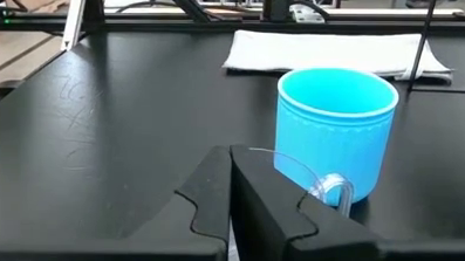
If you slide a sheet of paper up over the printed photo from its bottom edge, which of the handle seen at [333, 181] or the light-blue cup gets hidden first?
Answer: the handle
If this photo were cut into a left photo and a right photo, which one, left or right, would the light-blue cup mostly be missing from?
Answer: left
Turning the camera which way, right or left, would succeed in moving the handle toward the centre of the frame?
Answer: right
